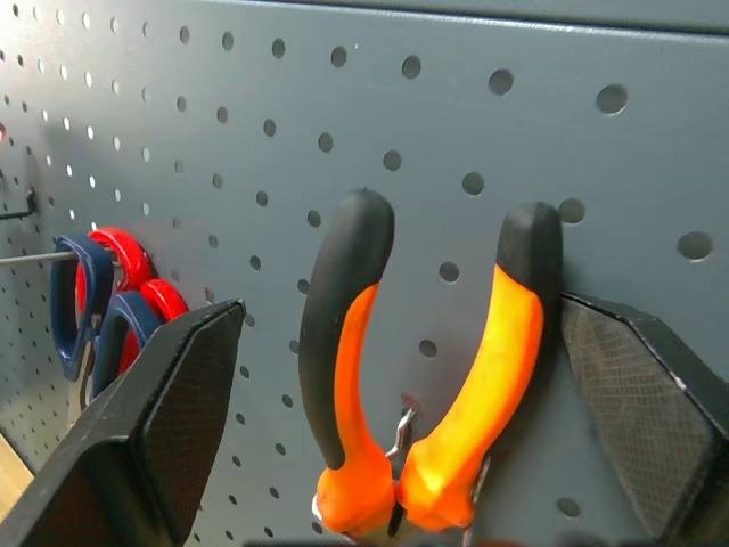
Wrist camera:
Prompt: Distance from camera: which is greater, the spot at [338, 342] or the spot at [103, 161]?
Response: the spot at [103, 161]

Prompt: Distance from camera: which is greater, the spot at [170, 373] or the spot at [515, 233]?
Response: the spot at [515, 233]

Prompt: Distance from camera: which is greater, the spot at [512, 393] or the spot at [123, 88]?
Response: the spot at [123, 88]

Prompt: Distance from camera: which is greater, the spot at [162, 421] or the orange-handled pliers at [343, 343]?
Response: the orange-handled pliers at [343, 343]

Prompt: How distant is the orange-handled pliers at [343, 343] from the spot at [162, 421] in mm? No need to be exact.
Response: about 35 mm

